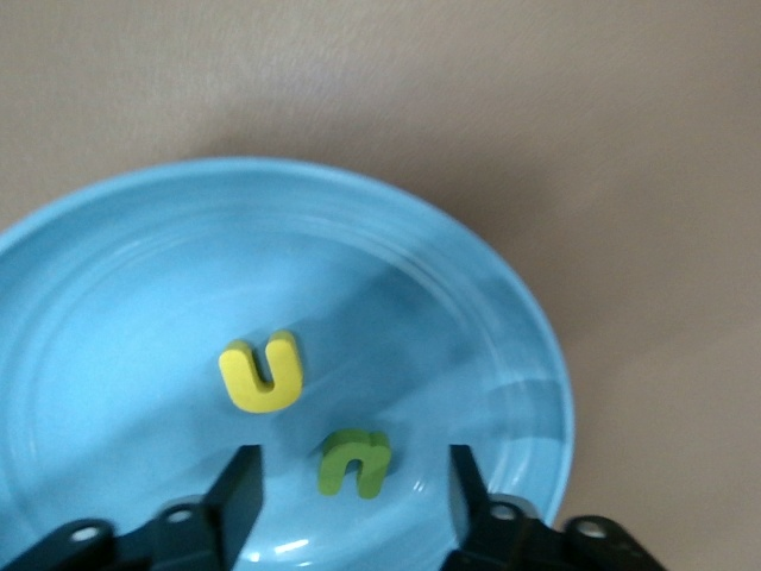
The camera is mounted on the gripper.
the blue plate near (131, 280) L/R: left
